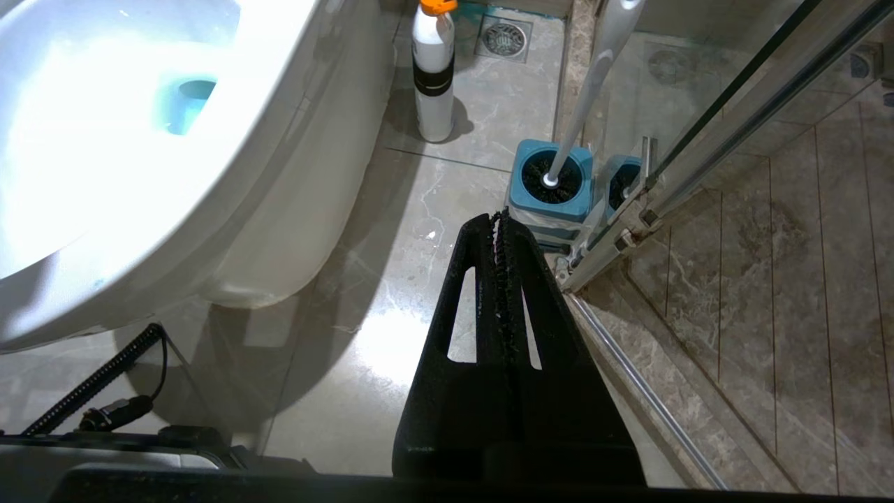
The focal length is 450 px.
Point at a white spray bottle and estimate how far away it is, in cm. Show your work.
Location: (434, 70)
Edge pixels: (412, 70), (453, 71)
Size in the image = √((453 − 412)² + (71 − 70)²) = 41 px
Physical size ≈ 5.7 cm
Depth = focal length × physical size / size in the image = 450 × 5.7 / 41 = 62.6 cm
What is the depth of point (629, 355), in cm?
62.8
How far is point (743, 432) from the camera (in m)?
0.63
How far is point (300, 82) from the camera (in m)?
0.38
